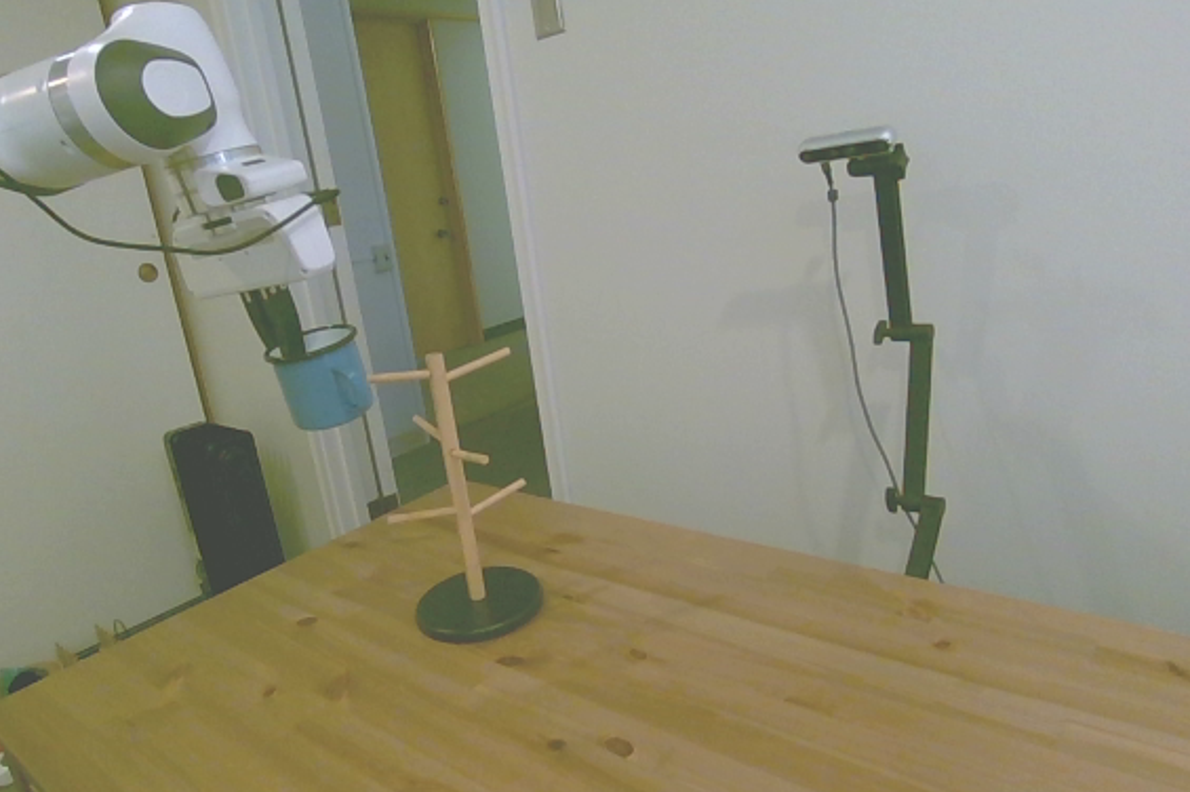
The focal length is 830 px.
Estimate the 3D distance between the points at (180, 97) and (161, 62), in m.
0.028
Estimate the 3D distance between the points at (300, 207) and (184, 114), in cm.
11.4
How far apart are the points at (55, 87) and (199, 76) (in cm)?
10.6
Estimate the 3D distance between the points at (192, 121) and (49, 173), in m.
0.126
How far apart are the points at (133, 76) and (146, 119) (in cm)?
3.1
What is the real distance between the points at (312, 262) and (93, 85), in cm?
20.7
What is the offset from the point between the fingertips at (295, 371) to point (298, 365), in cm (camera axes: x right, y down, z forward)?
0.5, -0.6, -0.9
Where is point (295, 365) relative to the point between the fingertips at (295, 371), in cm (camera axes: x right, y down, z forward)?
0.4, -0.6, -1.1
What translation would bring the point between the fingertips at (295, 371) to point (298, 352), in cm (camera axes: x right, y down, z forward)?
0.6, -1.9, -1.1
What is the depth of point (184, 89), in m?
0.679
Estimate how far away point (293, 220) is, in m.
0.733
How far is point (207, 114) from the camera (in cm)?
70.1
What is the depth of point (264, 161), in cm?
76.0
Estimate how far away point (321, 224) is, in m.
0.754
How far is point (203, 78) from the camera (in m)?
0.702
